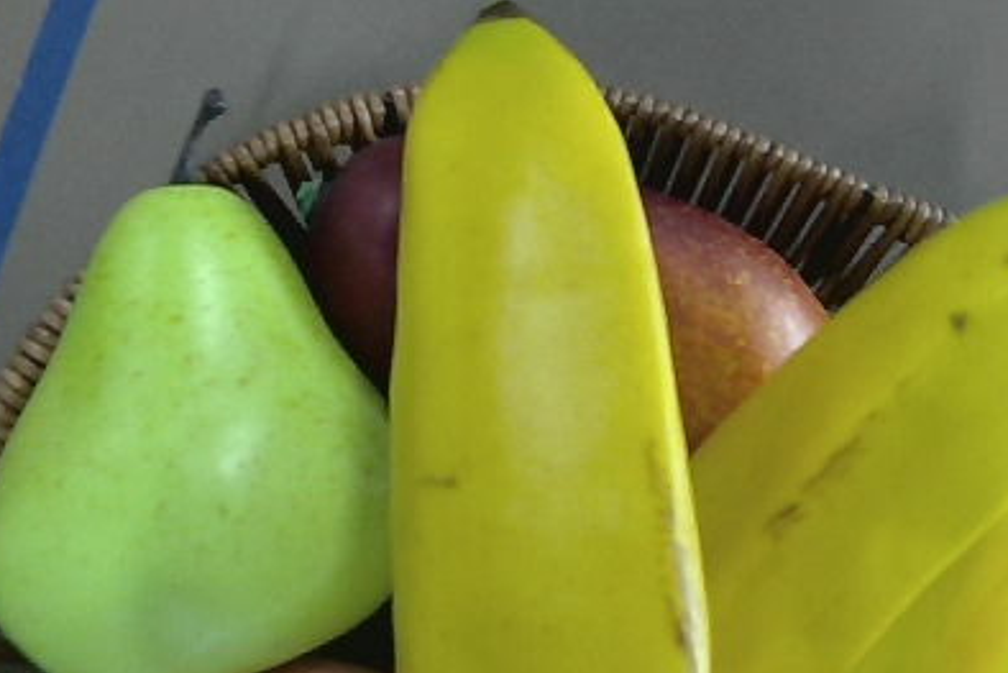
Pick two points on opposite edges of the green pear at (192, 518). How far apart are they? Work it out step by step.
True size ≈ 6.7 cm
Edge pixels: (67, 322), (284, 661)
Size in the image = √((284 − 67)² + (661 − 322)²) = 403 px
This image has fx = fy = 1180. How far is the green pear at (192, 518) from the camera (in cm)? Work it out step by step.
Depth = focal length × true size ÷ size in the image = 1180 × 6.7 ÷ 403 = 19.6 cm
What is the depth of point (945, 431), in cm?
15.5
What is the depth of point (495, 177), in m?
0.159
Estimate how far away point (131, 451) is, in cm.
18.3
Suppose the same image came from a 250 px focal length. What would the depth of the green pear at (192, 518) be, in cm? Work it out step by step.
Depth = focal length × true size ÷ size in the image = 250 × 6.7 ÷ 403 = 4.2 cm
